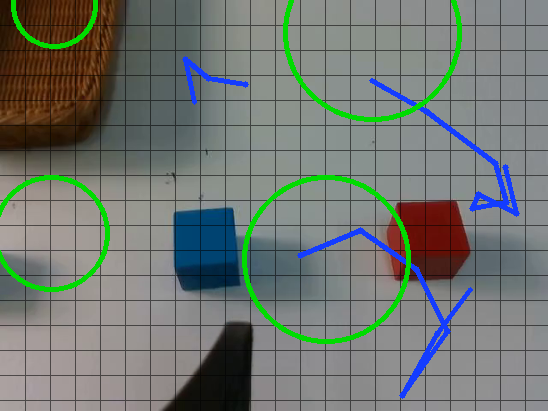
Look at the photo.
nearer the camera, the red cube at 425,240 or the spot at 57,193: the red cube at 425,240
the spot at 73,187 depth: 50.3cm
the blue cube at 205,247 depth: 41.0cm
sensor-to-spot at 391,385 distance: 40.4cm
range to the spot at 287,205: 49.1cm
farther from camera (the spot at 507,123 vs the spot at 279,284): the spot at 507,123
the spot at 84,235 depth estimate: 47.5cm
